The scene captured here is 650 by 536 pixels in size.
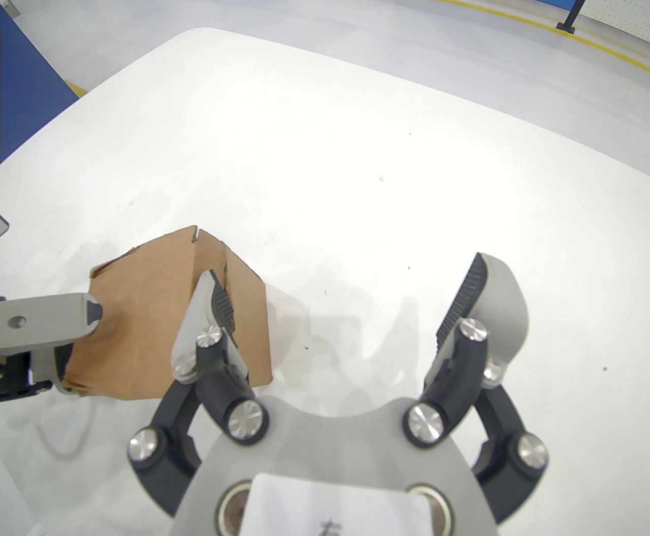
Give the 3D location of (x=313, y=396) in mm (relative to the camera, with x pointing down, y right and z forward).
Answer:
(103, -15, 179)

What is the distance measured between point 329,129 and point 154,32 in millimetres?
3052

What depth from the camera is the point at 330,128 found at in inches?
12.02

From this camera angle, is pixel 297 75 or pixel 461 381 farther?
pixel 297 75

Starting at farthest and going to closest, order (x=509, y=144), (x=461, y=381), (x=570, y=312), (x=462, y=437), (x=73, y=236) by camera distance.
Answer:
(x=509, y=144), (x=73, y=236), (x=570, y=312), (x=462, y=437), (x=461, y=381)

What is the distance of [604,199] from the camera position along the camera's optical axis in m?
0.250

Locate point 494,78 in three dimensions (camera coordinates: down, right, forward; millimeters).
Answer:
(-1146, 1028, 1511)

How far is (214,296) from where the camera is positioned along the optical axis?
98 millimetres

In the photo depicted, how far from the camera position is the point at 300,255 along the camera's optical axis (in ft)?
0.752

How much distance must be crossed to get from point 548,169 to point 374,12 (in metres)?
2.653

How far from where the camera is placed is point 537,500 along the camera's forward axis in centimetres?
14.6

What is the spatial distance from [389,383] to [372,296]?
2.66 inches

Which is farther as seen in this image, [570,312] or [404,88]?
[404,88]

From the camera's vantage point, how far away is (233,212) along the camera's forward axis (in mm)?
253

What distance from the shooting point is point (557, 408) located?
170 millimetres

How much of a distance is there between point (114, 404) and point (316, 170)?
0.930 ft

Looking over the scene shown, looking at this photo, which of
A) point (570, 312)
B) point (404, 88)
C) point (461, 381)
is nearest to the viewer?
point (461, 381)

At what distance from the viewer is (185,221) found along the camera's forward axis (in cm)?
25.0

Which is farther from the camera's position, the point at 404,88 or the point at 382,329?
the point at 404,88

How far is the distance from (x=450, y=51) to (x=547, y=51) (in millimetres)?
761

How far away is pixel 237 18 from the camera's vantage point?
6.705 feet

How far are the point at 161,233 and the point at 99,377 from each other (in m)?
0.165

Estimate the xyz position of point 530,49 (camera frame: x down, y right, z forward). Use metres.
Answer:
(-1.532, 1.444, 1.678)
